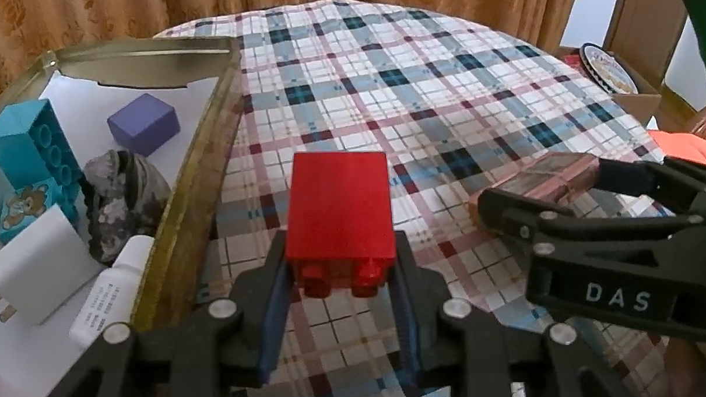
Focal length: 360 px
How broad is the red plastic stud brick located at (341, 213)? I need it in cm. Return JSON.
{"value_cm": 3.1}
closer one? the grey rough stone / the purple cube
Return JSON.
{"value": "grey rough stone"}
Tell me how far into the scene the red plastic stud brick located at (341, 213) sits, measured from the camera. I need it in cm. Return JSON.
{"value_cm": 10.4}
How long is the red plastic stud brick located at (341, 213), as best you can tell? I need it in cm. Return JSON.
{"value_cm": 4.4}
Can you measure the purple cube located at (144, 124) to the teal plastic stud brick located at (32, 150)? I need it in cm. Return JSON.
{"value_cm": 8.0}
